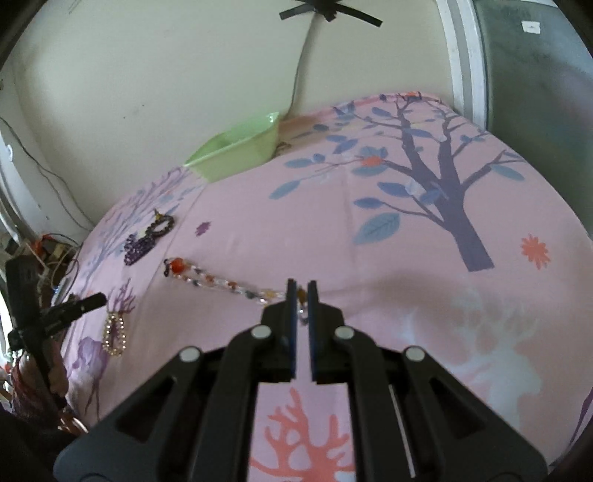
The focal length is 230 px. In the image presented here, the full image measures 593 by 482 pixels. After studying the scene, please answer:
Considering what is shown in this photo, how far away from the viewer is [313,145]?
351 millimetres

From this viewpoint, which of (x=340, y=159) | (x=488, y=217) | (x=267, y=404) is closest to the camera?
(x=267, y=404)

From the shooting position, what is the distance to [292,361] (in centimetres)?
7.1

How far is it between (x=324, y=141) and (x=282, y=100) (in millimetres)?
172

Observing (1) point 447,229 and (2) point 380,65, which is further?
(2) point 380,65

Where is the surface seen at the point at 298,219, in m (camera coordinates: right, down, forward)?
(-0.002, -0.015, 0.225)

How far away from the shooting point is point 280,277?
183 mm

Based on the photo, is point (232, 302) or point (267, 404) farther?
point (232, 302)

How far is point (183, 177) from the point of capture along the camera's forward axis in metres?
0.49

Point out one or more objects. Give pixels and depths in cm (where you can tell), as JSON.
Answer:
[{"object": "multicoloured bead strand", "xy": [222, 281]}, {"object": "pink tree-print cloth", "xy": [408, 230], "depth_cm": 17.1}]

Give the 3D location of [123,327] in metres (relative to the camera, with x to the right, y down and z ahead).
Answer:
(-0.216, 0.114, 0.201)

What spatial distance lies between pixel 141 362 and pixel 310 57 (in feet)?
1.80

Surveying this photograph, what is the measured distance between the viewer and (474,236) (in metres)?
0.14

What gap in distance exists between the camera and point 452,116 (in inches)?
11.67

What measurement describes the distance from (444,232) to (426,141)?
6.52 inches

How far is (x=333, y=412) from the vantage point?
4.08 inches

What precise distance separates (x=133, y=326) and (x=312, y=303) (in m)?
0.23

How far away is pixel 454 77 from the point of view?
0.33m
